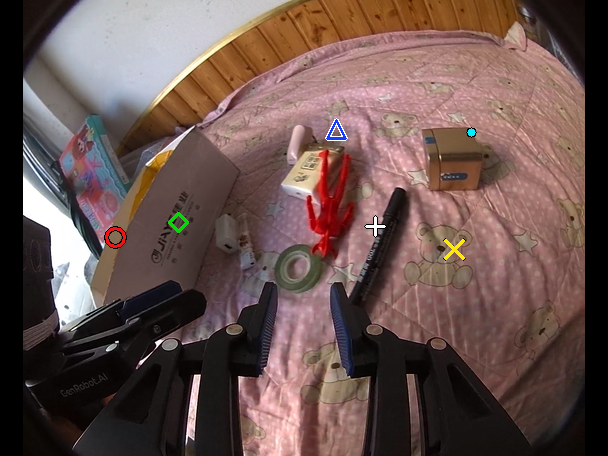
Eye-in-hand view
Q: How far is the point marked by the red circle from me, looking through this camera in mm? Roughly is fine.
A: 330
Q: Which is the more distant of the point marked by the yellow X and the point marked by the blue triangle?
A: point marked by the blue triangle
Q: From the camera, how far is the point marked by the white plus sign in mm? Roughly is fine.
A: 197
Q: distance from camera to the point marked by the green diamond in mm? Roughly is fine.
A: 261
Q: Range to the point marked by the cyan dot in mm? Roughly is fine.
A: 137
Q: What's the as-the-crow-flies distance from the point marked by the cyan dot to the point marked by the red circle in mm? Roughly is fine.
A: 587
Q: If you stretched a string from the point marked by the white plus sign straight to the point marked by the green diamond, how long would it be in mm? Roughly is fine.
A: 246
